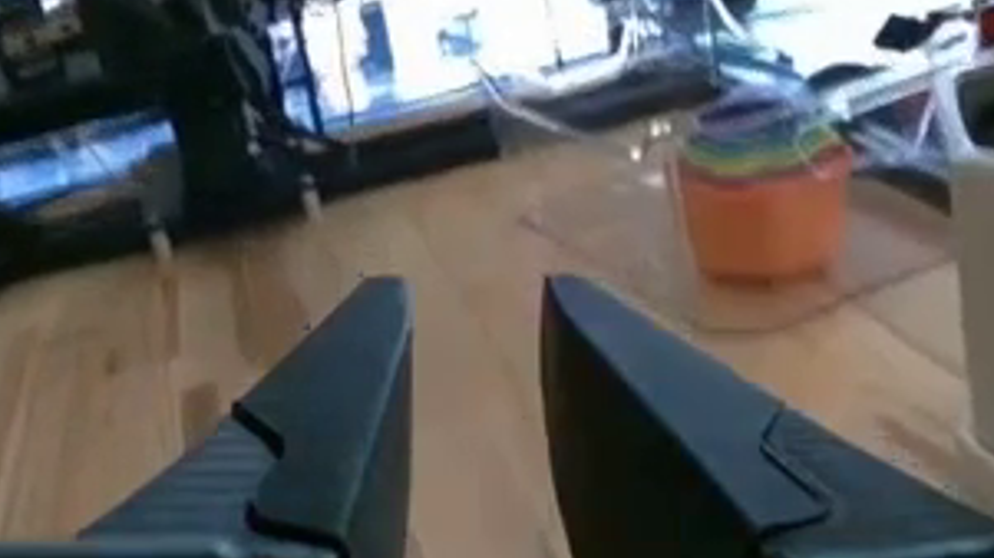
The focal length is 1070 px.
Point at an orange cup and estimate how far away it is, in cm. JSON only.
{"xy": [764, 219], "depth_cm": 51.3}
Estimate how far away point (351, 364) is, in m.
0.08
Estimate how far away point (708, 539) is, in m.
0.07
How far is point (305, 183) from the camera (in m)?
0.76
